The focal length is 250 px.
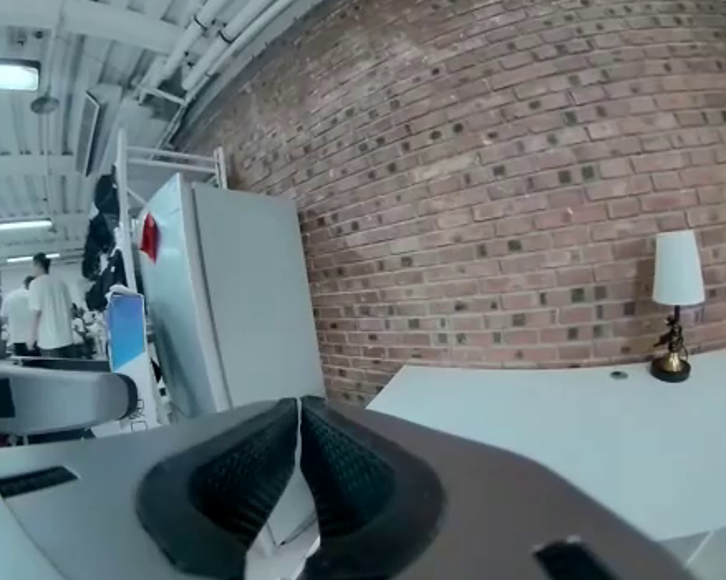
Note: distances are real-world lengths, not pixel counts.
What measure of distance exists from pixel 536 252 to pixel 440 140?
0.48 meters

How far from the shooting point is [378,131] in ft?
2.86

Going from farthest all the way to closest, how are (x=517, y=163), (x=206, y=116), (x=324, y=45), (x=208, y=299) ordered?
(x=206, y=116)
(x=324, y=45)
(x=517, y=163)
(x=208, y=299)

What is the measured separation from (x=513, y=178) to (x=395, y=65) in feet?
2.01

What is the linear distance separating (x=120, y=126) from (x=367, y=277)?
85.18 inches

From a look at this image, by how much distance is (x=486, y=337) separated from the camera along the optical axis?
2.805 ft

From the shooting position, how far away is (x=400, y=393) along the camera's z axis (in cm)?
80.0

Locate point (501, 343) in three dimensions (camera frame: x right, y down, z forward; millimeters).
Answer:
(475, 185, 836)

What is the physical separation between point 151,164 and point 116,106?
0.97 metres

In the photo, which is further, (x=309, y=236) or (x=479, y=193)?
(x=309, y=236)

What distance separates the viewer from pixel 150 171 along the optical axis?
89.2 cm

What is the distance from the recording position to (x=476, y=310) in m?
0.86

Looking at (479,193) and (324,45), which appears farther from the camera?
(324,45)

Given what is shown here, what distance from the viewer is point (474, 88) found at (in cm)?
69.5

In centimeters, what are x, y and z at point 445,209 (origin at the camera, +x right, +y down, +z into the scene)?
(28.8, -26.9, 84.1)

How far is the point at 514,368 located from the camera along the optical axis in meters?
0.83

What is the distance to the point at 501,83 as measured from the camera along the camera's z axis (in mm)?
655

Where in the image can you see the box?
(128, 333)

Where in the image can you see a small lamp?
(677, 304)
